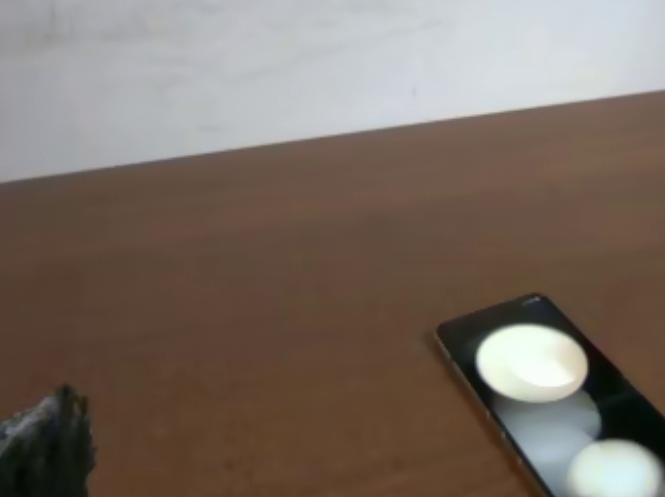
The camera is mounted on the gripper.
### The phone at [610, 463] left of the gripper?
No.

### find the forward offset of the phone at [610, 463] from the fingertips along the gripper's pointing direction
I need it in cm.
About 13.7 cm along the axis.

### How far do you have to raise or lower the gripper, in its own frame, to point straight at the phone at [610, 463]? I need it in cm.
Move 15.1 cm down.

